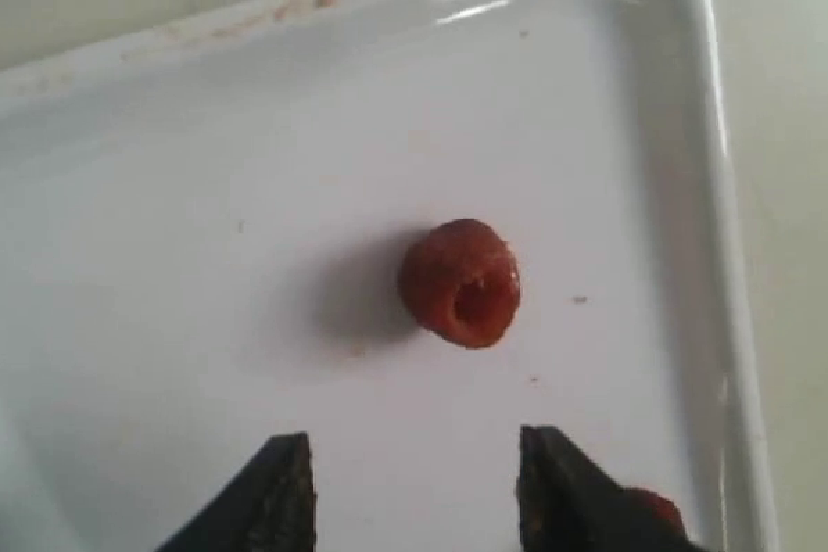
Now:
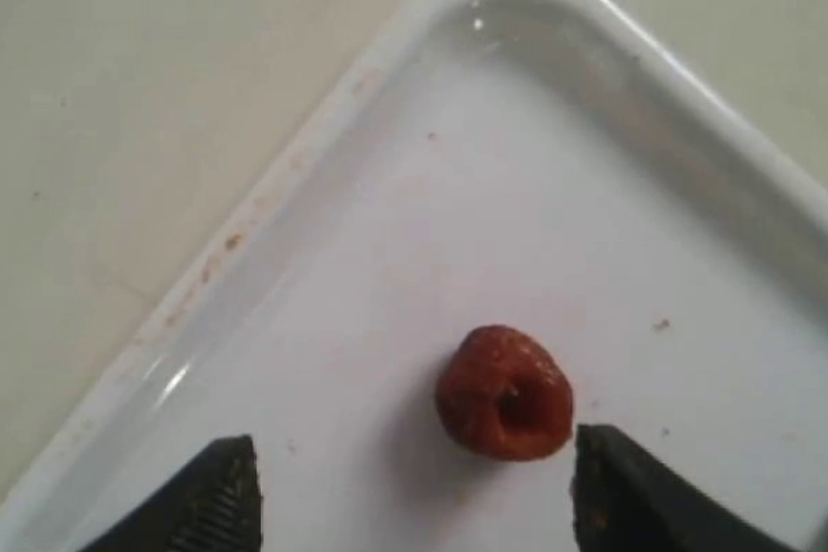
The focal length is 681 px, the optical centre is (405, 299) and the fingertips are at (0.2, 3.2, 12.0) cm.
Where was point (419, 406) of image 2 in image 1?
[374, 257]
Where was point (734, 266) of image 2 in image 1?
[649, 285]
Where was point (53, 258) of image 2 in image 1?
out of view
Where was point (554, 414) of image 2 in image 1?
[497, 318]
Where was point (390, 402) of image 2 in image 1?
[353, 240]
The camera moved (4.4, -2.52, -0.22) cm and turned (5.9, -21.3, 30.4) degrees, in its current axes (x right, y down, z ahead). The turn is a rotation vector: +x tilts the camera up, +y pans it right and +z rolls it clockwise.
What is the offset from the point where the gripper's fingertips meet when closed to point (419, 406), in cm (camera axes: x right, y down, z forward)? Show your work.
Same point in image 1: (374, 257)
Lens distortion: small
With the camera's turn undone = (374, 257) rotated by (-5.9, 21.3, -30.4) degrees = (624, 278)
Disparity in x = 624 − 419 = 205 px
Pixels from centre = 624 − 405 = 219 px
Depth = (focal length × move right − pixels from centre × move ahead) / disparity = (681 × 4.4 − 219 × (-0.22)) / 205 = (2996.4 − (-48.18)) / 205 = 3044.58 / 205 = 14.9 cm
Right of the camera = (x − centre x) × depth / focal length = (419 − 405) × 14.9 / 681 = 0.3 cm
Down from the camera = (y − centre y) × depth / focal length = (406 − 299) × 14.9 / 681 = 2.3 cm
From the fingertips = (right, down, depth) − fingertips = (0.3, 2.3, 14.9) − (0.2, 3.2, 12.0) = (0.1, -0.9, 2.9) cm
If I closed now, would that point be between the fingertips? no
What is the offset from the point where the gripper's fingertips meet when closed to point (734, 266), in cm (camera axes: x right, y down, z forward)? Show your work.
Same point in image 1: (649, 285)
Lens distortion: small
With the camera's turn undone = (649, 285) rotated by (-5.9, 21.3, -30.4) degrees = (945, 132)
Disparity in x = 945 − 734 = 211 px
Pixels from centre = 945 − 405 = 540 px
Depth = (focal length × move right − pixels from centre × move ahead) / disparity = (681 × 4.4 − 540 × (-0.22)) / 211 = (2996.4 − (-118.8)) / 211 = 3115.2 / 211 = 14.8 cm
Right of the camera = (x − centre x) × depth / focal length = (734 − 405) × 14.8 / 681 = 7.2 cm
Down from the camera = (y − centre y) × depth / focal length = (266 − 299) × 14.8 / 681 = -0.7 cm
From the fingertips = (right, down, depth) − fingertips = (7.2, -0.7, 14.8) − (0.2, 3.2, 12.0) = (7.0, -3.9, 2.8) cm
If I closed now, would that point be between the fingertips? no
